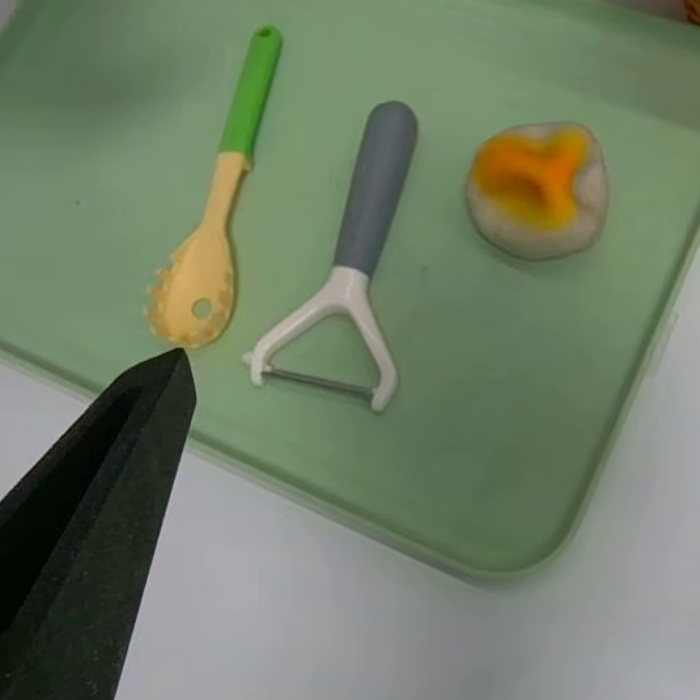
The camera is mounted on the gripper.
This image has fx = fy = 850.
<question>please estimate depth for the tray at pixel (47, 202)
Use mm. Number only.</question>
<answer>429</answer>
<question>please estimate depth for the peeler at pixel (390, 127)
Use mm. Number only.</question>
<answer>385</answer>
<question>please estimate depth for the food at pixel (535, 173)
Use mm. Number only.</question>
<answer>340</answer>
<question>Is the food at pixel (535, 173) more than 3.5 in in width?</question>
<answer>No</answer>
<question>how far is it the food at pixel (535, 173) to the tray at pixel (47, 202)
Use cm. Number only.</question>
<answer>25.4</answer>
